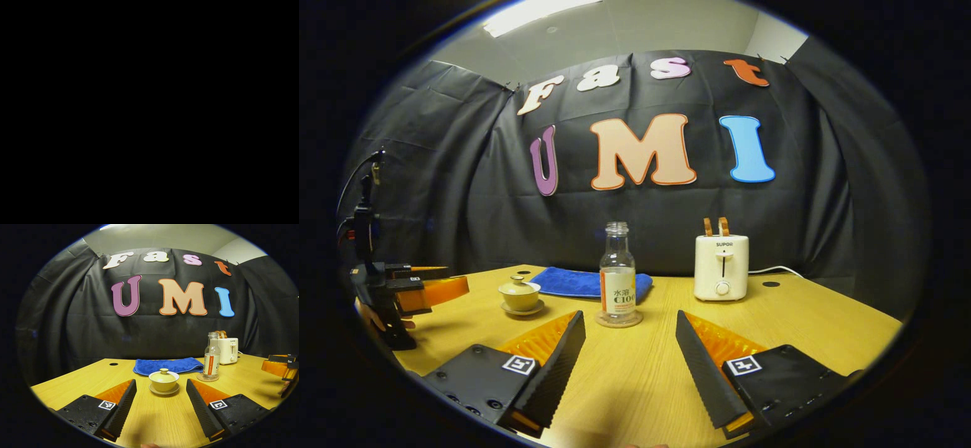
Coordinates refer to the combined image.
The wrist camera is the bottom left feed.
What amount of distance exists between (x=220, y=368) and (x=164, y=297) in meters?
0.593

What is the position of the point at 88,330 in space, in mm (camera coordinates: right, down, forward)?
(-446, -49, 634)

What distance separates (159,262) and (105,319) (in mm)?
683

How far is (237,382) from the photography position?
0.676 feet

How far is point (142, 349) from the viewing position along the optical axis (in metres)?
0.691

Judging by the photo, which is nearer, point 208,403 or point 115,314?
point 208,403

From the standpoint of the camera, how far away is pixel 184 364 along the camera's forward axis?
453 mm

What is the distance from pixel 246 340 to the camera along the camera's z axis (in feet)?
1.897

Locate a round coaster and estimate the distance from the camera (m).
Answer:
[208, 377], 0.289 m

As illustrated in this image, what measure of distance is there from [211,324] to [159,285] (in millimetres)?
490

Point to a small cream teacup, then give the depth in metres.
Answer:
[164,382], 0.224 metres

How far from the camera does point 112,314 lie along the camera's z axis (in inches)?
26.75

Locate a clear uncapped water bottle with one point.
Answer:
(211, 357)

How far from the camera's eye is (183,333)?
64.8 cm

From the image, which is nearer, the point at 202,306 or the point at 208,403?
the point at 208,403

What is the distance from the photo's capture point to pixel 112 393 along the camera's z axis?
0.326 ft

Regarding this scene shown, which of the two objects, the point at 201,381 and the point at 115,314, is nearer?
the point at 201,381

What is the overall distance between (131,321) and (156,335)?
0.199 meters

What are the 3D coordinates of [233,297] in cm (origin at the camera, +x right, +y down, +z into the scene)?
(71.5, -39.3, 57.9)

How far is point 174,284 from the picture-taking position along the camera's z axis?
0.619m

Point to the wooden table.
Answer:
(155, 420)

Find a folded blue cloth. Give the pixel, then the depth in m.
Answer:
(168, 365), 0.442 m
